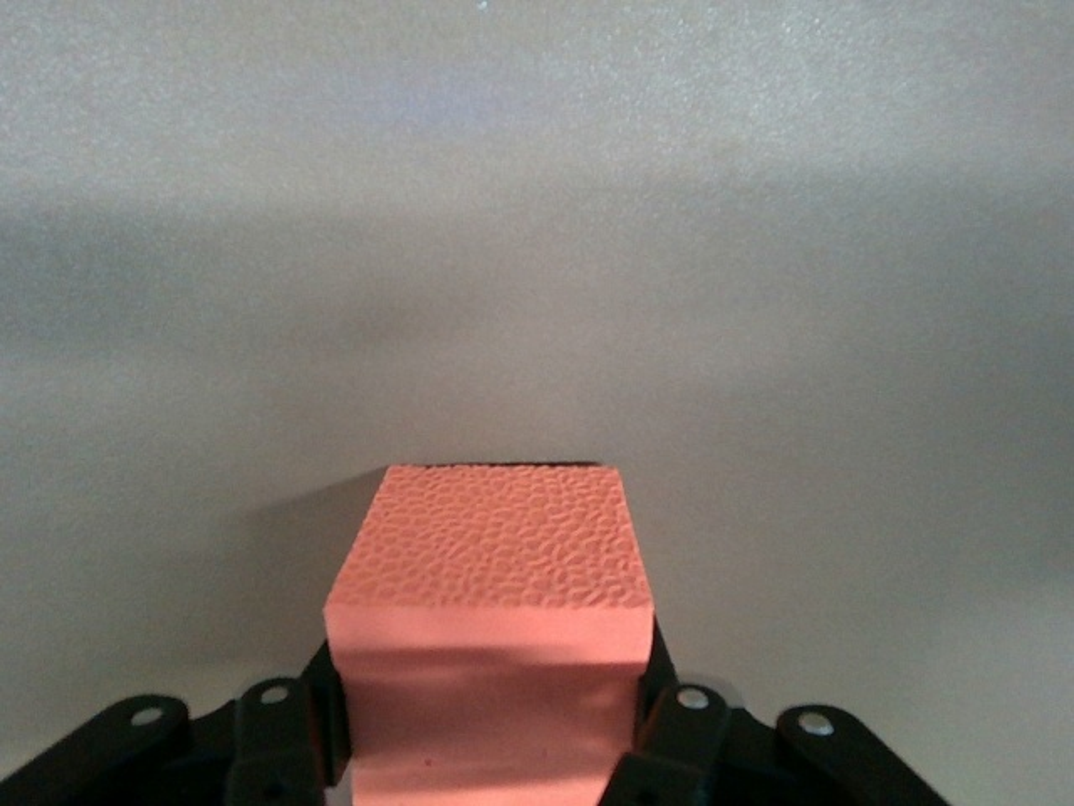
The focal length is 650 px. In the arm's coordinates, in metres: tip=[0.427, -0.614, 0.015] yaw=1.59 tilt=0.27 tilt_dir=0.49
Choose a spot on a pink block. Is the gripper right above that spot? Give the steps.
Pink block: at (490, 605)
Spot straight below the gripper: (501, 656)
Gap right in the picture: about -0.002 m
Gap up in the picture: about 0.041 m
Picture right, in the arm's axes = (cos(yaw), sin(yaw)) = (cos(1.59), sin(1.59)) = (-0.019, 1.000)
Picture up, in the arm's axes = (-sin(yaw), cos(yaw)) = (-1.000, -0.019)
Move = gap right * picture right + gap up * picture up = -0.002 * (-0.019, 1.000) + 0.041 * (-1.000, -0.019) = (-0.041, -0.003) m
New position = tip + move = (0.427, -0.614) + (-0.041, -0.003) = (0.386, -0.617) m
Length of the move = sqrt((-0.041)^2 + (-0.003)^2) = 0.041 m
Lined up (within 0.02 m)? 0.041 >= 0.02, so no
